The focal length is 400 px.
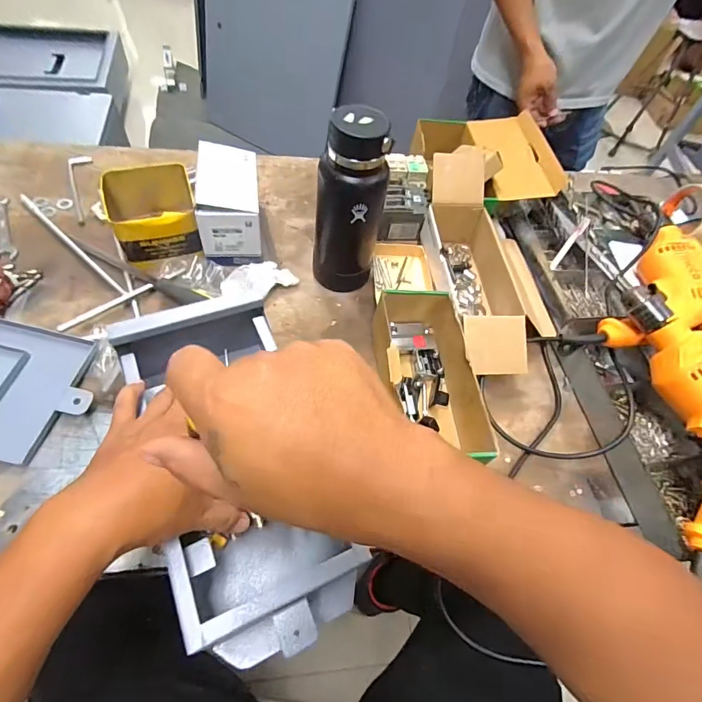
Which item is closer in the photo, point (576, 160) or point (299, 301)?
point (299, 301)

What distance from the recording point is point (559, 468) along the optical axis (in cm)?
51.2

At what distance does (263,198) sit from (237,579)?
1.937ft

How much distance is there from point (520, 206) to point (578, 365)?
1.019 feet

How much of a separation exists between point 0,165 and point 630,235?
42.69 inches

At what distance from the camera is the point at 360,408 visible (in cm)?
19.6

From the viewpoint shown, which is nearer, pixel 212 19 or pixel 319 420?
pixel 319 420

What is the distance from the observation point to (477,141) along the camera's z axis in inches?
29.94

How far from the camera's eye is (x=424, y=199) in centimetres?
68.2

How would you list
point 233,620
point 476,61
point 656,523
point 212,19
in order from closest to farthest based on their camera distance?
point 233,620 < point 656,523 < point 476,61 < point 212,19

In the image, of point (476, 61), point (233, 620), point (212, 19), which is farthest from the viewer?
point (212, 19)

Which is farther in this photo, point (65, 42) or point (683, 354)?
point (65, 42)

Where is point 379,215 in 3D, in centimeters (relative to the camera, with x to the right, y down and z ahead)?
(3.7, -18.1, 53.6)

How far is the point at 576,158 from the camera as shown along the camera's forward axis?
0.981m

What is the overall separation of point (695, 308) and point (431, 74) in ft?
5.177

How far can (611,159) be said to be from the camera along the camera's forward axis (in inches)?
87.53

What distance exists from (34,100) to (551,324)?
5.588 ft

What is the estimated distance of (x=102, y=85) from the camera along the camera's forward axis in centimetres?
154.7

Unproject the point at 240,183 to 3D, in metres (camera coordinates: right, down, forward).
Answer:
(-0.158, -0.240, 0.573)

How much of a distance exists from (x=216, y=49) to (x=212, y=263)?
168.1cm

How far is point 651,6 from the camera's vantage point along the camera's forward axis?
2.444 feet

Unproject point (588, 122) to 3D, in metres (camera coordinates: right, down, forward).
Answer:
(0.567, -0.544, 0.955)

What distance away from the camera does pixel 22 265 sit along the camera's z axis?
0.578 m
